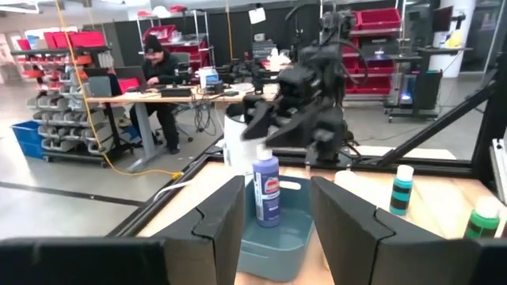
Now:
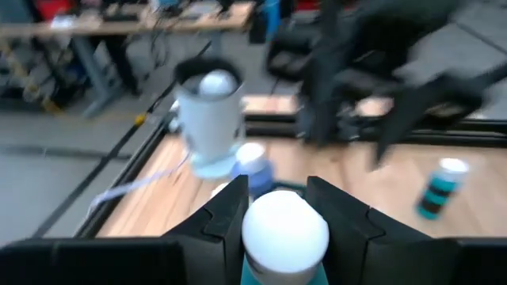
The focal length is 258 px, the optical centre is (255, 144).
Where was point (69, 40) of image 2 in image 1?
[130, 109]
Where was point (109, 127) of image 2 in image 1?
[150, 180]
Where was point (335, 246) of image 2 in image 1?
on the gripper
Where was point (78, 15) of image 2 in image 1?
[142, 92]
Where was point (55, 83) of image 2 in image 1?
[113, 141]
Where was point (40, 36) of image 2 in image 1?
[112, 102]
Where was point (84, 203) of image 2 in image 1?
hidden
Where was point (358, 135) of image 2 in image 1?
[352, 164]
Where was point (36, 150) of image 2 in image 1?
[86, 195]
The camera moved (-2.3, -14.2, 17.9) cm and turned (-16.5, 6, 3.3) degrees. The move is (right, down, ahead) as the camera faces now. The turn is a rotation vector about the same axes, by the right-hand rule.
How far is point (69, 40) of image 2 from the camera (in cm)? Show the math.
Match in image 1: (130, 109)
Lens distortion: small
Corrected for the turn = (130, 109) rotated by (16.5, -6, -3.3) degrees = (77, 32)
Parallax in x = 77 - 69 = 8 px, too small to triangulate
Estimated depth ≈ 234.9 cm
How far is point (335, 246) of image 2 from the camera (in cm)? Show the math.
Match in image 1: it moves with the camera, so can't triangulate
Estimated depth ≈ 7.6 cm
